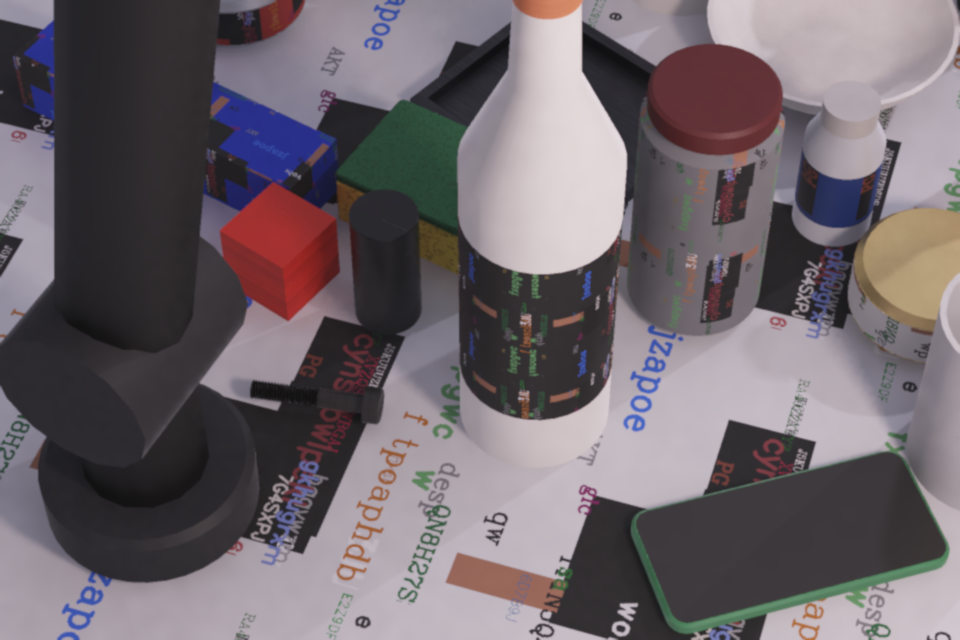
Query: What is the distance between the camera and the block near 281,250?
Result: 45.6in
Query: How far is the jar near 704,188 from the block near 281,250?
Result: 8.9in
Query: Range to the phone near 788,541?
Result: 42.8in
Query: From the camera, how far is the bottle near 840,166?
Result: 46.1in
Query: depth from camera for the spot at pixel 354,150
Result: 47.7in
Query: Is the jar near 704,188 more than 100in from where the picture was taken?
Result: no
Query: The spot at pixel 618,47 vs the spot at pixel 767,212: how much deeper into the scene is the first?
Result: 7.0in
